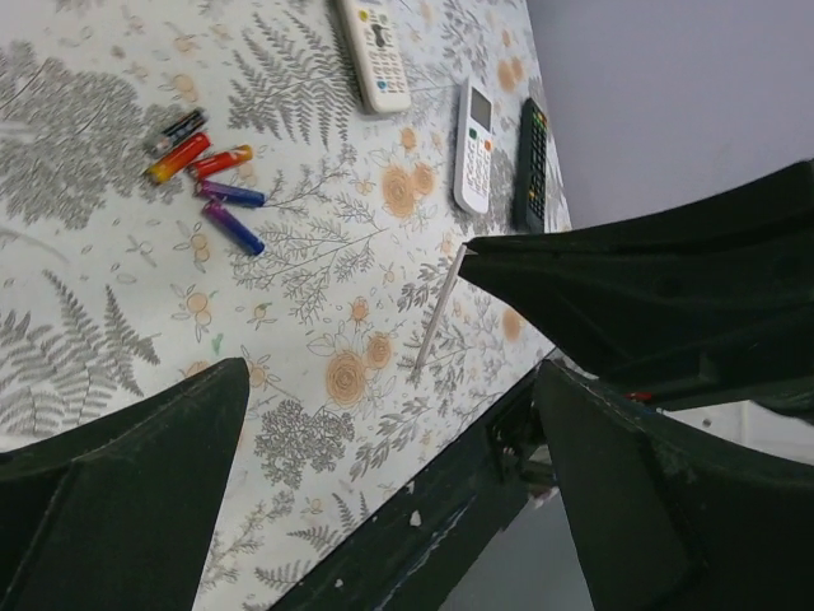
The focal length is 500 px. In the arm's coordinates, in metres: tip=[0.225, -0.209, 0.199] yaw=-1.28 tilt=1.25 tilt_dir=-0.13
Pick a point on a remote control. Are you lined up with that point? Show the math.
Remote control: at (379, 51)
Spot straight below the gripper: (131, 378)
Error right in the picture: about 0.153 m
Error up in the picture: about 0.265 m
Picture right, in the arm's axes = (cos(yaw), sin(yaw)) = (cos(-1.28), sin(-1.28)) = (0.287, -0.958)
Picture up, in the arm's axes = (-sin(yaw), cos(yaw)) = (0.958, 0.287)
Move = error right * picture right + error up * picture up = 0.153 * (0.287, -0.958) + 0.265 * (0.958, 0.287) = (0.298, -0.071) m
Target = tip + move = (0.225, -0.209) + (0.298, -0.071) = (0.523, -0.280) m
Distance to move = sqrt(0.298^2 + (-0.071)^2) = 0.306 m
Lined up (within 0.02 m)? 0.306 >= 0.02, so no
